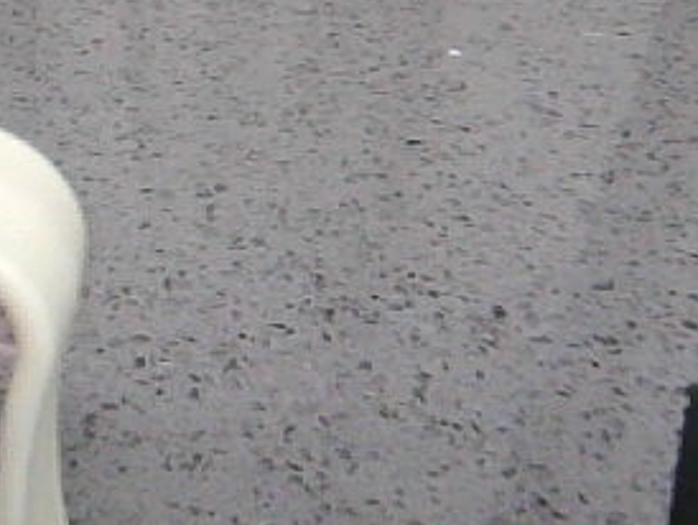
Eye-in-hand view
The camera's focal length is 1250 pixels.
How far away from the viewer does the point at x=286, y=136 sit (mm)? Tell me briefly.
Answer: The point at x=286, y=136 sits 279 mm from the camera.
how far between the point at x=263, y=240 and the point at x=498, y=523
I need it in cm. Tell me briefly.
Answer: distance from the point at x=263, y=240 to the point at x=498, y=523 is roughly 7.7 cm
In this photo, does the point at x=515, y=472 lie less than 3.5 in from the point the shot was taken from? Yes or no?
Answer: no
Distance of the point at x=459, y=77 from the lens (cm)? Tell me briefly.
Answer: The point at x=459, y=77 lies at roughly 31.3 cm from the camera.
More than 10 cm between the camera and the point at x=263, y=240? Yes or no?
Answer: yes
